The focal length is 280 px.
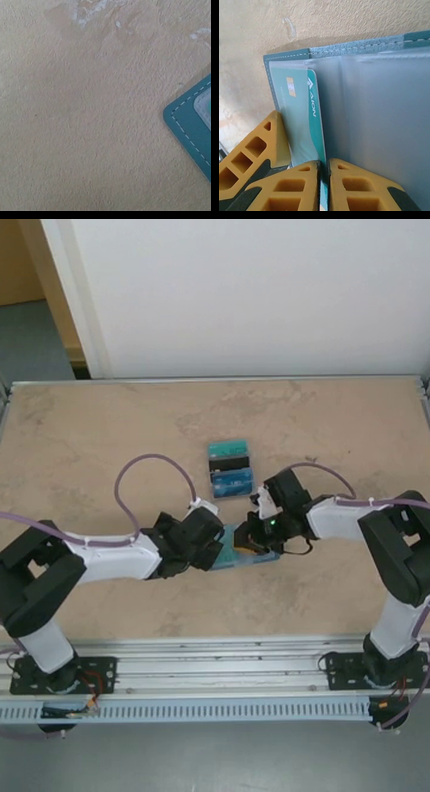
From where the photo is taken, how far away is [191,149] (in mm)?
105

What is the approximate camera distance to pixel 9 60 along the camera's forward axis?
138 mm

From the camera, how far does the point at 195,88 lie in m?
0.108

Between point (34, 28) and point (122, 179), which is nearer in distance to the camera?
point (122, 179)

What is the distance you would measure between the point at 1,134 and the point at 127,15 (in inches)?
3.16

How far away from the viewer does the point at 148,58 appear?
0.117 meters

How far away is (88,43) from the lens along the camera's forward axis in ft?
0.414

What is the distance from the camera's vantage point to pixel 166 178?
0.108 m

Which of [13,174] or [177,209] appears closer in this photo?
[177,209]

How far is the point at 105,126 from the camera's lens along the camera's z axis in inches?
4.66

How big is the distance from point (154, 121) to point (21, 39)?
7.7cm

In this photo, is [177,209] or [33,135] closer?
[177,209]

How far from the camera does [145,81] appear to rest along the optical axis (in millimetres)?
116

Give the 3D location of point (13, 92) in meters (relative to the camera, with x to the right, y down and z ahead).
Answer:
(-0.044, -0.006, 0.134)

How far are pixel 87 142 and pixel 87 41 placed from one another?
0.045m

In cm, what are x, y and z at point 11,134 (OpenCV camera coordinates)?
(-4.4, 1.3, 13.2)

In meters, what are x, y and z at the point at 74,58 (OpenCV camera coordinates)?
(-0.014, -0.022, 0.127)

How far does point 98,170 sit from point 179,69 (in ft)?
0.174

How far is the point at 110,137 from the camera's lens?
117mm
